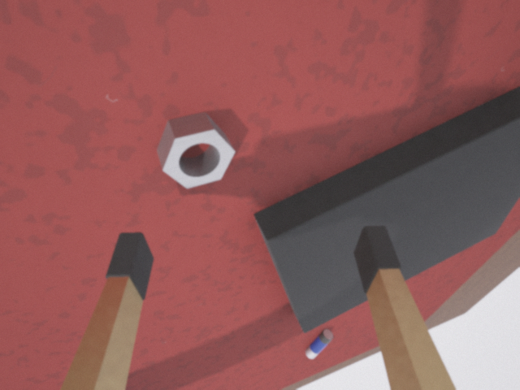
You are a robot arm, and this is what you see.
Which is nearer to the fingers' tips: the battery or the nut?
A. the battery B. the nut
=> B. the nut
Which is nearer to the fingers' tips: the spot at <432, 228> or the box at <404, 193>?
A. the spot at <432, 228> B. the box
=> B. the box
Which is nearer to the fingers' tips: the spot at <238, 23> or the spot at <478, 84>?
A. the spot at <478, 84> B. the spot at <238, 23>
=> B. the spot at <238, 23>
